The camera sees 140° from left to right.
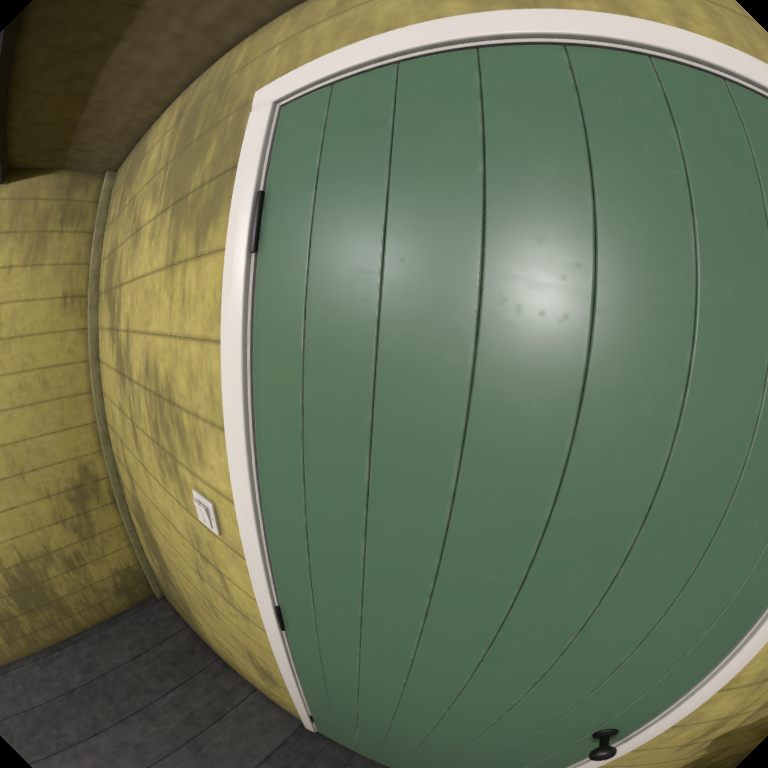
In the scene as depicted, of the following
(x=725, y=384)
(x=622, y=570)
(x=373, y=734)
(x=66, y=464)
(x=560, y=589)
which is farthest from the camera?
(x=66, y=464)

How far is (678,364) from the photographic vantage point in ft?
0.574

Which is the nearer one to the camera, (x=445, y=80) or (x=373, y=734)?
(x=445, y=80)

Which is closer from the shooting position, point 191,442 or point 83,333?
point 191,442

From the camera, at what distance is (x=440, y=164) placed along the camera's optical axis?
0.244 m

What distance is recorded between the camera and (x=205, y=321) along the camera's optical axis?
460 millimetres

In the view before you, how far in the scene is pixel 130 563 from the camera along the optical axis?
1165mm

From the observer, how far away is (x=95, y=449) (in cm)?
103.4

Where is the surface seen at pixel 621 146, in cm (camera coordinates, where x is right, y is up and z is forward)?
(20.6, 20.6, 16.0)

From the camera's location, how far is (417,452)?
303mm

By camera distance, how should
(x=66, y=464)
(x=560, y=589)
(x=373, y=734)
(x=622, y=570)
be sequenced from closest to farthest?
(x=622, y=570) < (x=560, y=589) < (x=373, y=734) < (x=66, y=464)

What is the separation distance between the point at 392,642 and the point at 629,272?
0.557 meters

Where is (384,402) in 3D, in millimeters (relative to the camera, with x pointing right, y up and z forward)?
(1, -18, 312)

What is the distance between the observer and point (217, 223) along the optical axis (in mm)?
419

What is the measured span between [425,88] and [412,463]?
40.6cm

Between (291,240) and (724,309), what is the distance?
45.5cm

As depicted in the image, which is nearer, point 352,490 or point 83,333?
point 352,490

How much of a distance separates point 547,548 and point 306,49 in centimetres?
76.2

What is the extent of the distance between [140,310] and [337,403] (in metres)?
0.684

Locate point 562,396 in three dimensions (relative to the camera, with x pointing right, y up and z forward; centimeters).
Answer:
(14.7, -1.0, 23.0)

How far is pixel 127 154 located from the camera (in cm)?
71.5

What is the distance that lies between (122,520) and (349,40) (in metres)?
2.036

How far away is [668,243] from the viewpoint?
16.2 centimetres
